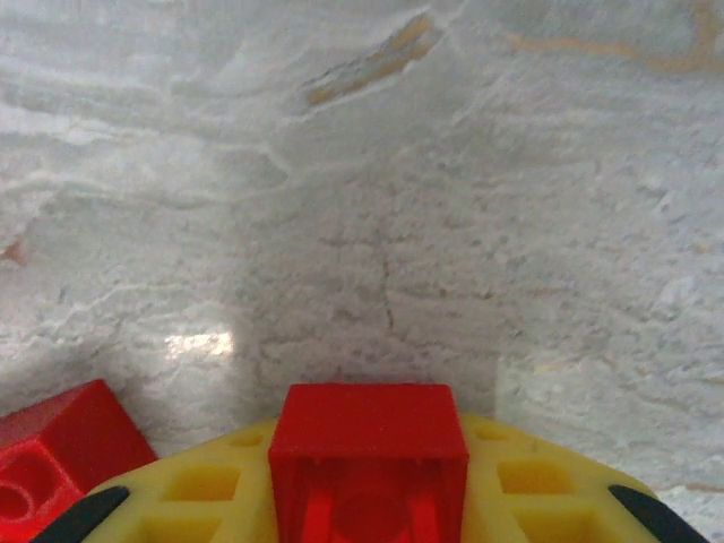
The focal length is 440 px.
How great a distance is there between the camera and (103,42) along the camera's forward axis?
7.3 centimetres

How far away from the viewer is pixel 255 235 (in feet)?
0.272

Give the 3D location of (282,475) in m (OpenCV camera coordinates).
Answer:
(-0.013, 0.031, 0.068)

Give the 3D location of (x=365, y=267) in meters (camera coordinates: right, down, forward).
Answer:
(0.000, -0.001, 0.084)

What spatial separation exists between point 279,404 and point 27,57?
0.257 ft

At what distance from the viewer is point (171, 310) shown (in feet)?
0.290

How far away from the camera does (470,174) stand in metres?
0.078

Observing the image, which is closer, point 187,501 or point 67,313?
point 187,501

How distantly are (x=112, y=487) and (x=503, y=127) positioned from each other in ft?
0.272

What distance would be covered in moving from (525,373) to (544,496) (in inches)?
1.28

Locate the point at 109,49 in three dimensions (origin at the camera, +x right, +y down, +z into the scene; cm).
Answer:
(-4.3, -3.7, 7.3)

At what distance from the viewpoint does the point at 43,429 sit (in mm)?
79

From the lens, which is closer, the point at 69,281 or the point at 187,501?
the point at 187,501

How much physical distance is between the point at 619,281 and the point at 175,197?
8.4 centimetres

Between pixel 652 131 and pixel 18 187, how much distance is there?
0.373 ft

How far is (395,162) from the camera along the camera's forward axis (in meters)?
0.078

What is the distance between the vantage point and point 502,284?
3.31 inches

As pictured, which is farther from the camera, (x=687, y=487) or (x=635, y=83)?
(x=687, y=487)

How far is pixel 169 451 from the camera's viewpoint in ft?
0.327

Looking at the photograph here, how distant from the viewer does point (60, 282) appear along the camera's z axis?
0.087 metres

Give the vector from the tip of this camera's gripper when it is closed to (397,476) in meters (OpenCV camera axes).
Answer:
(0.004, -0.003, -0.024)

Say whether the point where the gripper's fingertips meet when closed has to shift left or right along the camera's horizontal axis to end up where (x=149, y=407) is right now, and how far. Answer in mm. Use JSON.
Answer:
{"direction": "left", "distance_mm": 48}

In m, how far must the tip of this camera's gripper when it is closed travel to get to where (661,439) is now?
0.063

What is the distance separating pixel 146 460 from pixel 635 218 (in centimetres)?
11.1
